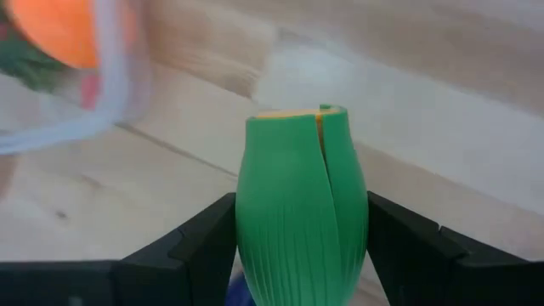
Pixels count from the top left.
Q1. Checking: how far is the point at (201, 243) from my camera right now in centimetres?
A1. around 6.6cm

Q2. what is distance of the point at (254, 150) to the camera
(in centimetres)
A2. around 8.1cm

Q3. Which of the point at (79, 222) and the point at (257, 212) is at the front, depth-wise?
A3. the point at (257, 212)

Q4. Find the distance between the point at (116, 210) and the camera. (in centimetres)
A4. around 18.0cm

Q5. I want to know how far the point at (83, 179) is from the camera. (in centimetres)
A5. around 18.5cm

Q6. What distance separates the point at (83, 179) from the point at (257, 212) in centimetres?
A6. around 16.3cm

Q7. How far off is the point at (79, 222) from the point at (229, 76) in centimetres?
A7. around 14.3cm

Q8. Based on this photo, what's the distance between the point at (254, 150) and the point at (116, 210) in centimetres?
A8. around 14.5cm

